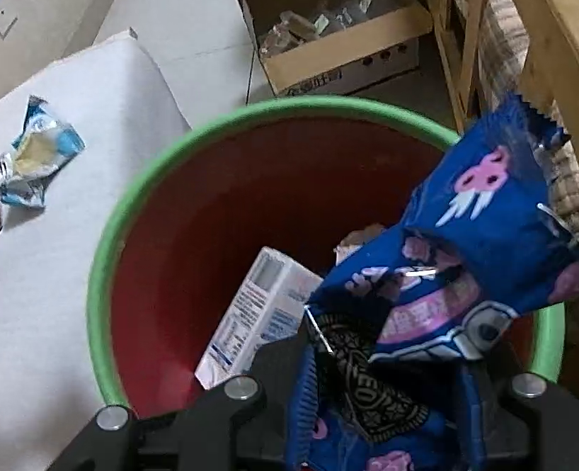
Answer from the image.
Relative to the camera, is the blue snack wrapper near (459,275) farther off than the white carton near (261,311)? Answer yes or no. no
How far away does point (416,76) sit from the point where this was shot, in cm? 80.3 centimeters
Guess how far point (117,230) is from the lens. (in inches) 9.4 inches
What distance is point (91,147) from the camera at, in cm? 32.9 centimeters
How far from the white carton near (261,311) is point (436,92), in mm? 664 millimeters
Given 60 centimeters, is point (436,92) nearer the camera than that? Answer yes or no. no
